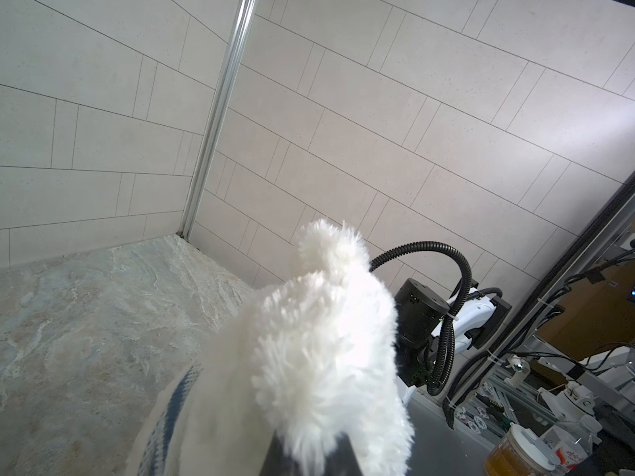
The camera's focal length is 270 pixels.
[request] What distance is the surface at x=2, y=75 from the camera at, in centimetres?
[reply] Around 42.7 cm.
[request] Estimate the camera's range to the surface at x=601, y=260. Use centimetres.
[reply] Depth: 58.7 cm.
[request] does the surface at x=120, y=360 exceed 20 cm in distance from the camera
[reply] yes
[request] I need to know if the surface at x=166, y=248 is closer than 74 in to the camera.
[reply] yes
